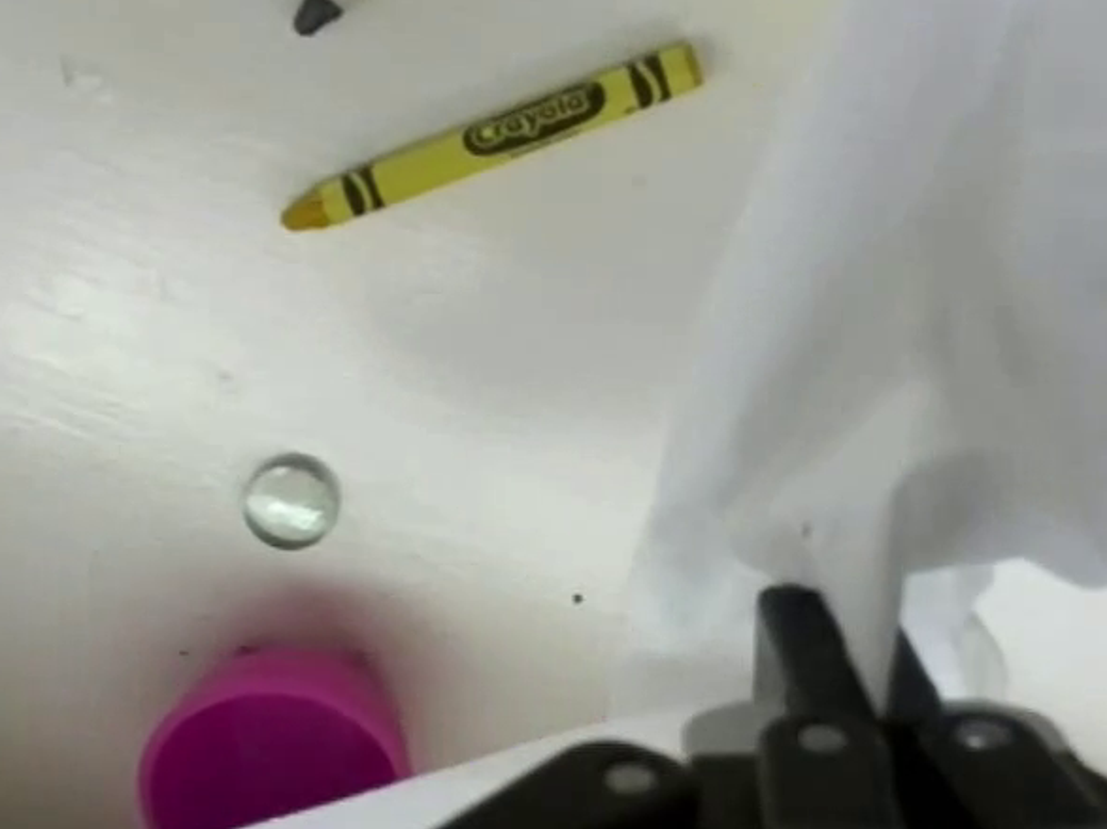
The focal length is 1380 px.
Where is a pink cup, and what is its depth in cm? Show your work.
Position in the image: (274, 741)
Opposite edges: (141, 770), (389, 698)
Apparent span = √((389 − 141)² + (770 − 698)²) = 258 px
Actual span ≈ 5.5 cm
Depth = focal length × actual span / apparent span = 1380 × 5.5 / 258 = 29.4 cm
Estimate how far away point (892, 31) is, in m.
0.144
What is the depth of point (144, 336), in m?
0.294
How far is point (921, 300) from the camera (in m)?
0.151
